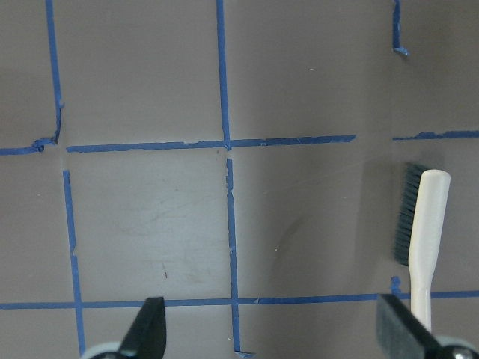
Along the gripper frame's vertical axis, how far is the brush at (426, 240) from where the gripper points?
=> down 56 millimeters
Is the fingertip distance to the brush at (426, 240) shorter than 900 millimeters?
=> yes
